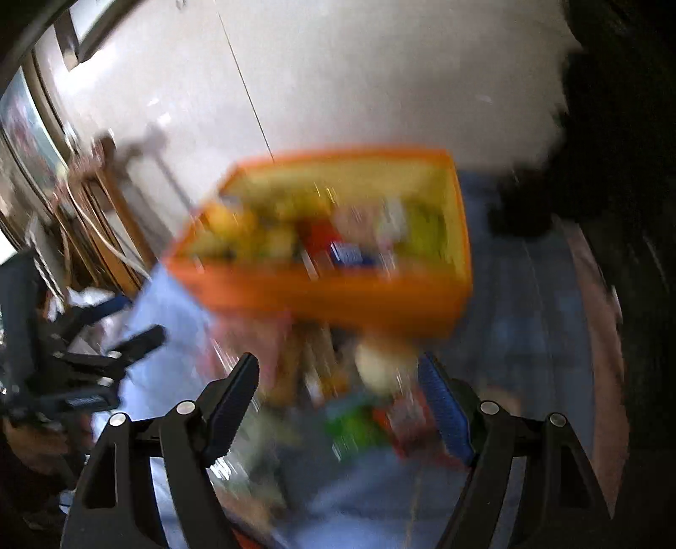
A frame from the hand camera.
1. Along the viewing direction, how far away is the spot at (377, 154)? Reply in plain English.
It's roughly 31.4 cm from the lens.
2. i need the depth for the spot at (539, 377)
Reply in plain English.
That's 21.4 cm.
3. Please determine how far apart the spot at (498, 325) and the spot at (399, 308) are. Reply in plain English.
Estimated: 14.4 cm.
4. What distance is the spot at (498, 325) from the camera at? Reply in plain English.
It's 26.1 cm away.
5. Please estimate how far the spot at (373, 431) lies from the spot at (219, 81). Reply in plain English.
52.0 cm or so.
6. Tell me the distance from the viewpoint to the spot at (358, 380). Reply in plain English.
23.6 cm.
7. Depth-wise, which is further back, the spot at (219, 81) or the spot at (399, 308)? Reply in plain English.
The spot at (219, 81) is more distant.
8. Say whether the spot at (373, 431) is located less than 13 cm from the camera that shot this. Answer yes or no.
No.
